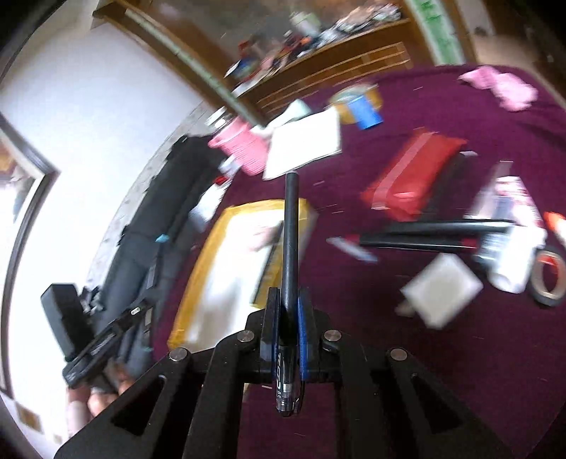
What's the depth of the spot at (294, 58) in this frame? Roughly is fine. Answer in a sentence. The camera sees the spot at (294, 58) at a depth of 90 centimeters.
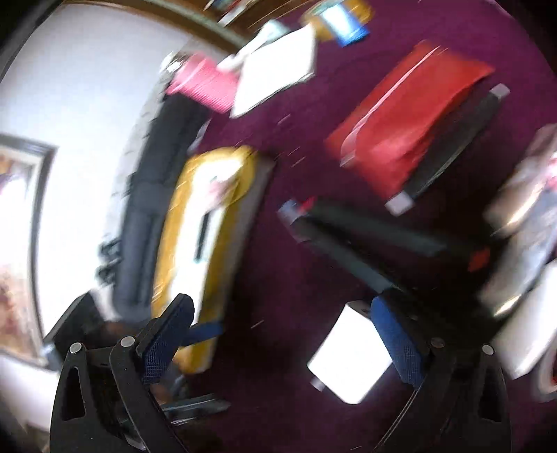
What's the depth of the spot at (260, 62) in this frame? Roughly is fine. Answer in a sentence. The camera sees the spot at (260, 62) at a depth of 33 centimeters.
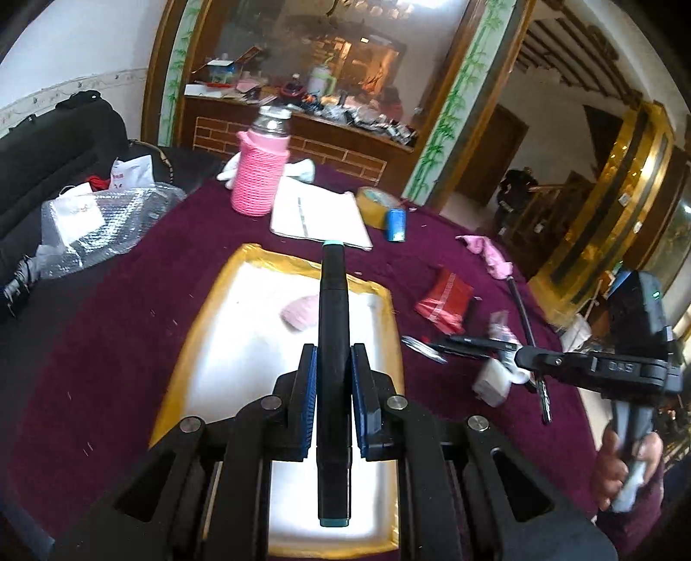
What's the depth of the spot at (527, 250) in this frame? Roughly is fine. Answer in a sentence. The camera sees the spot at (527, 250) at a depth of 256 centimeters.
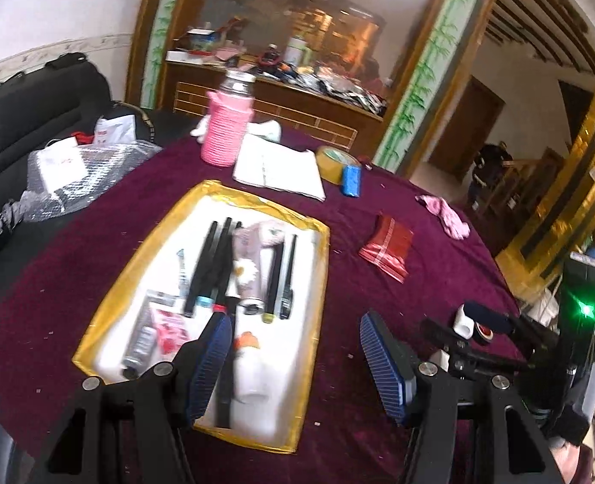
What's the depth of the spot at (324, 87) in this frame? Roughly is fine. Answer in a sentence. The camera sees the spot at (324, 87) at a depth of 113 centimeters.
